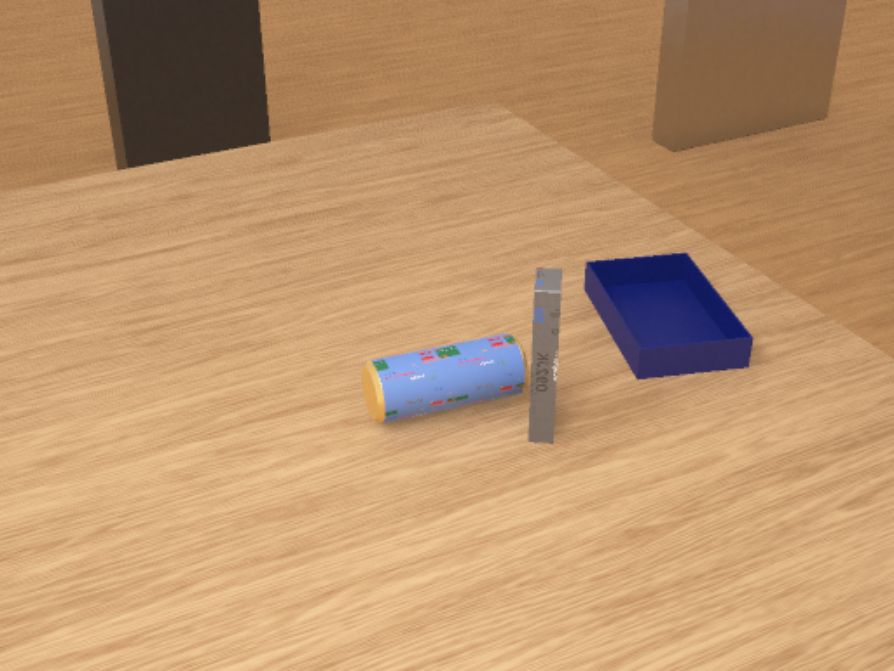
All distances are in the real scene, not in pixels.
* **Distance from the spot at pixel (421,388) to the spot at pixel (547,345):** 0.117 m
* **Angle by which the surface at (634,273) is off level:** 90°
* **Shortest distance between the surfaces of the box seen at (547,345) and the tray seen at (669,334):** 0.096 m
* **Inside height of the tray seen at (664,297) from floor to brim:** 0.030 m
